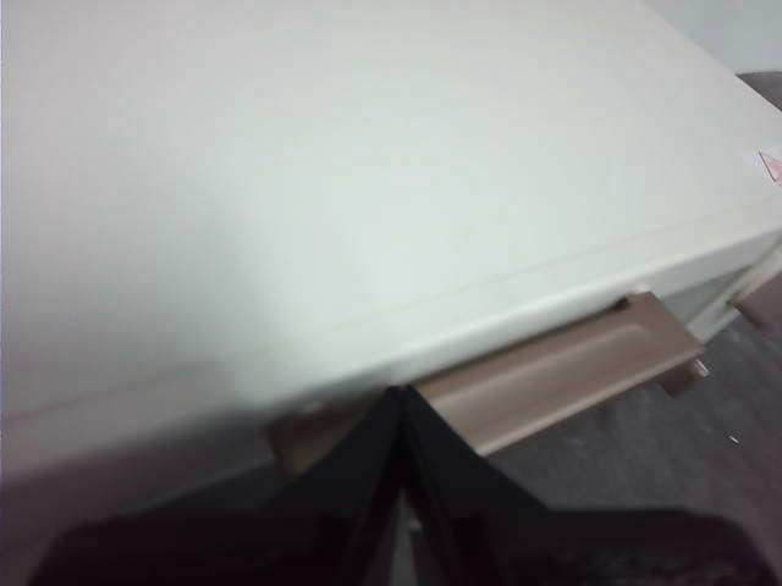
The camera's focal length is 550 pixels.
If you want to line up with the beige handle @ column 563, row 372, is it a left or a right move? right
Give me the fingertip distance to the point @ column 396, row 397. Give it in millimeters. about 7 mm
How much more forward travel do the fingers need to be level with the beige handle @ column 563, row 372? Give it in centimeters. about 3.9 cm
